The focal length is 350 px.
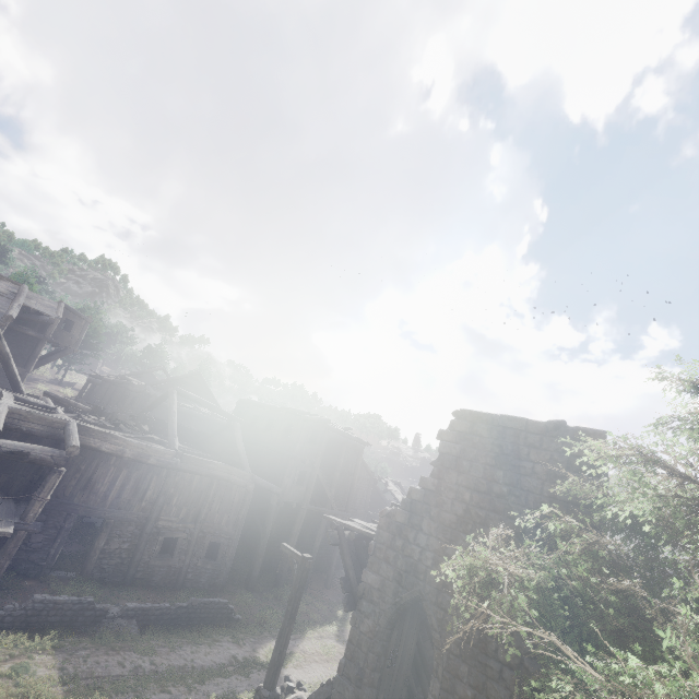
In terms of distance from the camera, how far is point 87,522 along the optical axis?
63.0 feet

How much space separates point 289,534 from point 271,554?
5.85ft

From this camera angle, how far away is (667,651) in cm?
395

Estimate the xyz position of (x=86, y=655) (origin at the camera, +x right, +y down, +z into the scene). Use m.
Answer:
(-7.81, 9.11, 10.39)

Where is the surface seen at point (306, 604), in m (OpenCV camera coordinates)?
(-2.62, 15.49, 21.23)

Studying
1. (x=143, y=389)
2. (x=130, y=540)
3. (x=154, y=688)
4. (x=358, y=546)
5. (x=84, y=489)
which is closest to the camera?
(x=154, y=688)

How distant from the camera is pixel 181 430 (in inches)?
971

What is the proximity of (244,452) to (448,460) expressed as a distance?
14.7 m

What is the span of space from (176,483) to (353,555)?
977cm

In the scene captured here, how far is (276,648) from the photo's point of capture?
34.6ft

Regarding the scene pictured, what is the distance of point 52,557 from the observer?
13.8 m

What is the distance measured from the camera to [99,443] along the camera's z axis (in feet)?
49.4

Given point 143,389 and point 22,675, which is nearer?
point 22,675

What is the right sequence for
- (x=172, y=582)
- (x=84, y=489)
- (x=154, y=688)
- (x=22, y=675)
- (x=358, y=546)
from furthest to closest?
(x=172, y=582)
(x=84, y=489)
(x=358, y=546)
(x=154, y=688)
(x=22, y=675)

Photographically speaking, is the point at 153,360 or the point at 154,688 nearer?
the point at 154,688

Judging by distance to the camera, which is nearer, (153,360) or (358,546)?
(358,546)

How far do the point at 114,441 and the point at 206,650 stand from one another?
9.12 metres

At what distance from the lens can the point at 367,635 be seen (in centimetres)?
1062

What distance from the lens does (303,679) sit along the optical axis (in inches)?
521

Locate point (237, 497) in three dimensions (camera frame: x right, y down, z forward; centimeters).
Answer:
(-627, 828, 1956)

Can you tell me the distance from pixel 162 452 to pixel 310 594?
1407 centimetres

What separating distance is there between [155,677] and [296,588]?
4.96 metres

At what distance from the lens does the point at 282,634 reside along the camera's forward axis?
10609 mm
